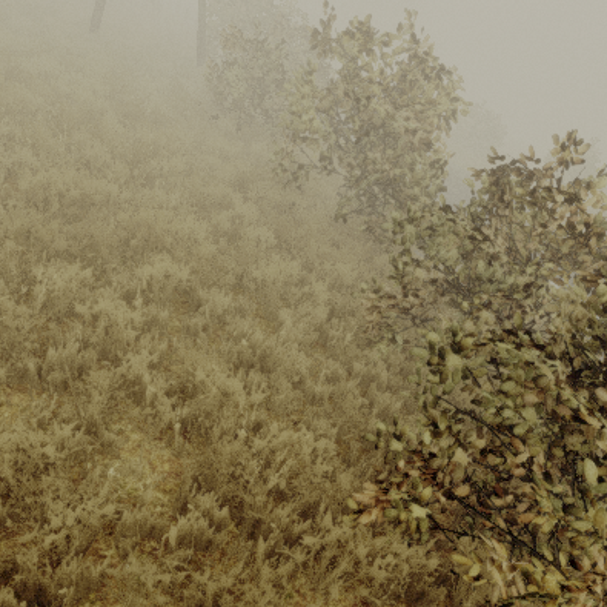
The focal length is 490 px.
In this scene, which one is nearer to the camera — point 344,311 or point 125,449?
point 125,449

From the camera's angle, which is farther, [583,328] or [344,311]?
[344,311]

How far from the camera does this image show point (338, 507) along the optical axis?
11.5 ft

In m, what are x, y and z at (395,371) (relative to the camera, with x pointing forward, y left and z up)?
(5.69, -1.09, -0.81)

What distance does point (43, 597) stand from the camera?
2.57 m

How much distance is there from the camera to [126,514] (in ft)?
9.86

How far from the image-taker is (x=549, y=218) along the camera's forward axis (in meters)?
4.06

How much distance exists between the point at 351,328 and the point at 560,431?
3282 millimetres

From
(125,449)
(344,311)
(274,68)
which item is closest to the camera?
(125,449)

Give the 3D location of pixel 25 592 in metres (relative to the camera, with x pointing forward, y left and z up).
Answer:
(2.54, 1.46, -1.53)

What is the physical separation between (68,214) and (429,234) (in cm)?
422

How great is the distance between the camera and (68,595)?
2.45m

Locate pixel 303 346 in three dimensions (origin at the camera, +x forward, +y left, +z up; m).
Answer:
(5.48, -0.01, -0.50)

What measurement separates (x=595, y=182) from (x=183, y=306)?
462cm

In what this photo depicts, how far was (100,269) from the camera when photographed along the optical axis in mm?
5271

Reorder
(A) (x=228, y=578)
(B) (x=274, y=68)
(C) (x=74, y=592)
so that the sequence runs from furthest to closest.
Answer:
1. (B) (x=274, y=68)
2. (A) (x=228, y=578)
3. (C) (x=74, y=592)

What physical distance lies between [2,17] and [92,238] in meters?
11.2

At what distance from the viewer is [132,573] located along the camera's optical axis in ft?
8.75

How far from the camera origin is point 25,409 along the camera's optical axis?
3737 millimetres

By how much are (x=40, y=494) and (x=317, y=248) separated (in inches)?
209

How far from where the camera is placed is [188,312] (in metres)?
5.46

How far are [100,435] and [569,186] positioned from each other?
478cm

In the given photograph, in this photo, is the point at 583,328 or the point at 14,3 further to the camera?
the point at 14,3
